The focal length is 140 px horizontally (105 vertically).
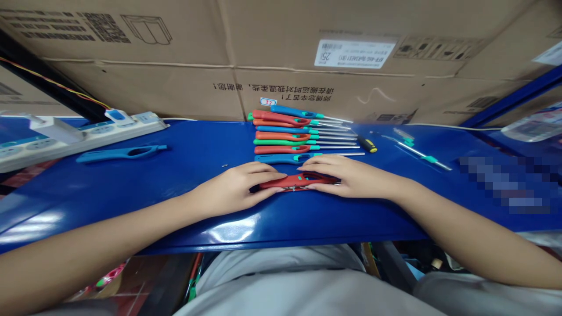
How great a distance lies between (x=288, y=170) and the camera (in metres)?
0.285

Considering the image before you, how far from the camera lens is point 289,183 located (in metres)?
0.251

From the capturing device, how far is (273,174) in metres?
0.222

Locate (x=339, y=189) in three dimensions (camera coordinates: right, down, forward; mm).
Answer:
(88, 69, 230)

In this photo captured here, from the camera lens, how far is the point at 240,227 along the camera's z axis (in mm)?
244

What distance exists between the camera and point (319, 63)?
0.287m

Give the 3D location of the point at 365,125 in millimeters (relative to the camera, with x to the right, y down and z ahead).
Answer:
(256, -138, 449)

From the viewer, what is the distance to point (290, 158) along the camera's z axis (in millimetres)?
309

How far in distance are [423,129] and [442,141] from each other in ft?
0.428

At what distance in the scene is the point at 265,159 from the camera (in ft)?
0.986

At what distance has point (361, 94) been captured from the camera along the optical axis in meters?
0.361

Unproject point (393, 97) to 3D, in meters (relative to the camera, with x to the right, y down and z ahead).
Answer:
(0.285, -0.213, 0.373)

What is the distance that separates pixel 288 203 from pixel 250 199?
0.078 metres

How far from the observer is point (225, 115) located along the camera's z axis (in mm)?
410
